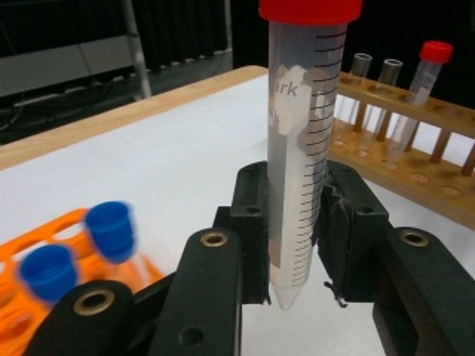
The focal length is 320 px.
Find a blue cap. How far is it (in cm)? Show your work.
Position in the image: (107, 220)
Edges: (104, 204), (117, 263)
Size in the image = √((117 − 104)² + (263 − 204)²) = 60 px
True size ≈ 2.3 cm
Depth = focal length × true size ÷ size in the image = 320 × 2.3 ÷ 60 = 12.3 cm
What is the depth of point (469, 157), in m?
0.304
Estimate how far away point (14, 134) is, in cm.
156.9
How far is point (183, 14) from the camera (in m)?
2.189
